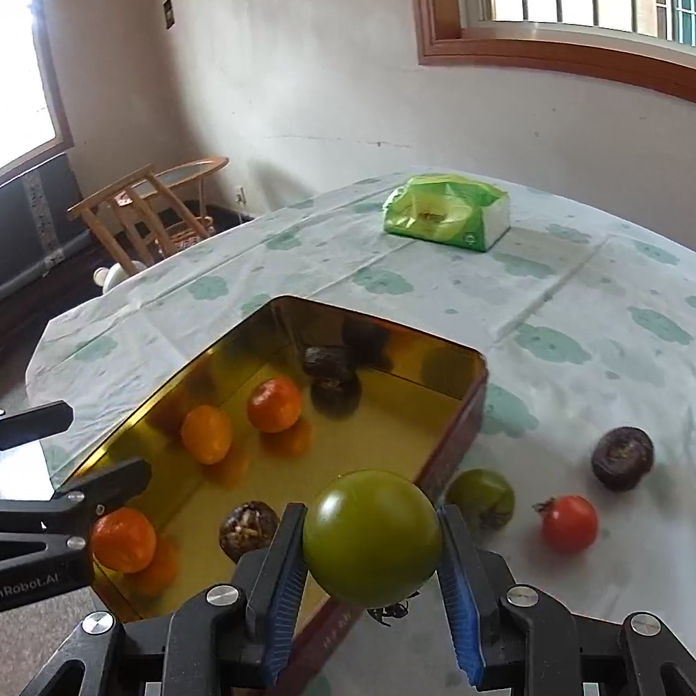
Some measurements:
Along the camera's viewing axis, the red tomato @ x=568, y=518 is 8 inches out.
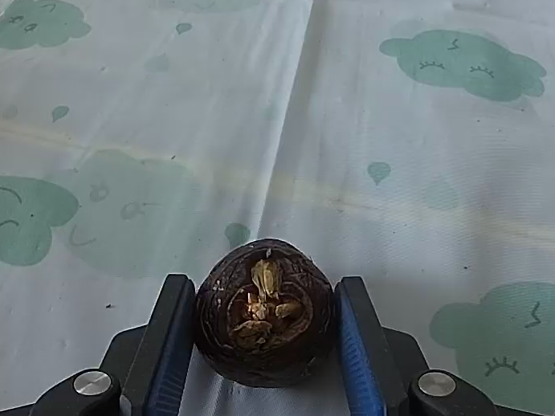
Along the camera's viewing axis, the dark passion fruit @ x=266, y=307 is 4 inches out.
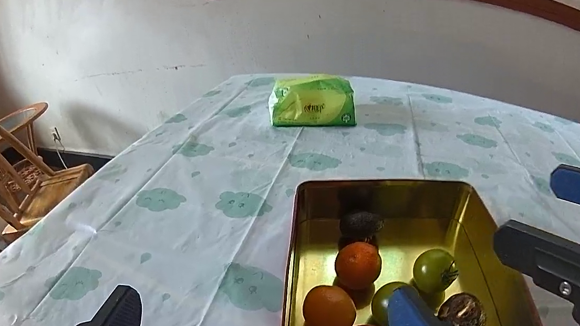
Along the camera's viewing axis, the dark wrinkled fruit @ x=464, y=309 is 7 inches out.
